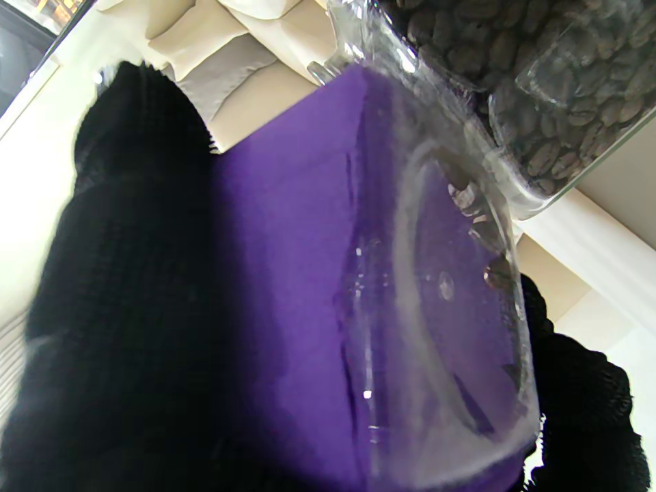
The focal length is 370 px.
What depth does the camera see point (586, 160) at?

4.5 in or so.

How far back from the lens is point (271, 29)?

It's roughly 30.8 in from the lens.

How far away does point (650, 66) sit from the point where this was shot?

That's 4.0 in.

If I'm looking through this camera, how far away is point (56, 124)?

31.1 in from the camera.

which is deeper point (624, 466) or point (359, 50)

Farther: point (359, 50)

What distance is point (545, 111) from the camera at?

Point (545, 111) sits about 4.1 in away.

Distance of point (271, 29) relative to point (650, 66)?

Somewhere around 31.8 in.

